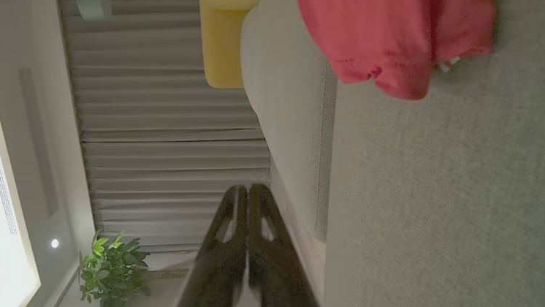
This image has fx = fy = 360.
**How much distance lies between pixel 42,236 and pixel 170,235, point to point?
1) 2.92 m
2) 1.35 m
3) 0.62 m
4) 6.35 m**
2

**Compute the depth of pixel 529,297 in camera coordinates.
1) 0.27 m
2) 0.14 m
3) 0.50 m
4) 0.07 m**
2

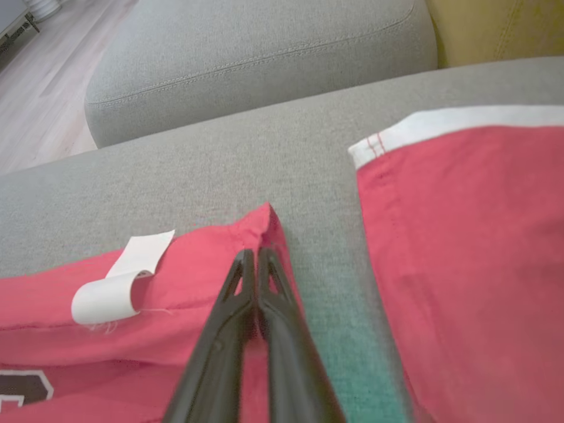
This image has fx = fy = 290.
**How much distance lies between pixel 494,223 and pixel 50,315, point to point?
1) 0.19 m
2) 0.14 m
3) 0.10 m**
1

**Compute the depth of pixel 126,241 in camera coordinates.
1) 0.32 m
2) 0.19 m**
2

